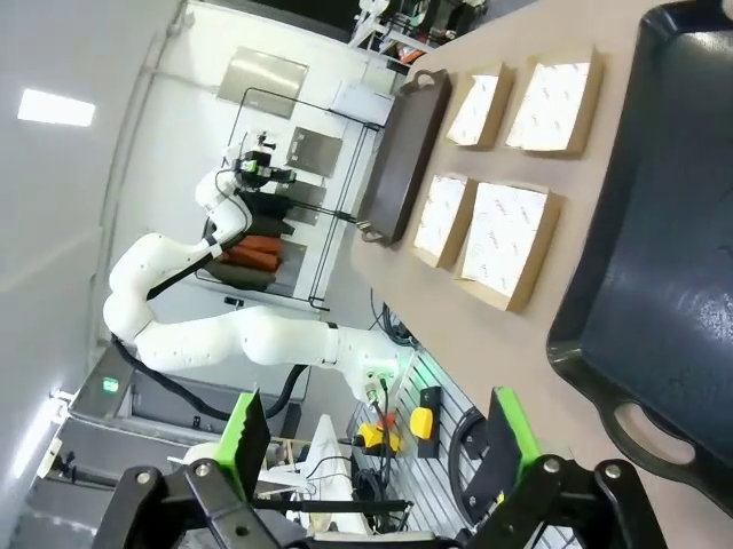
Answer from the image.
how far away is point column 306, row 232 from the camera in this shot
[cm]

432.5

At what distance from the camera does point column 442, row 499 appear? [cm]

71.1

Need depth of point column 548, row 255 from the camera. [cm]

43.4

Let me know the depth of point column 601, row 390. [cm]

30.7

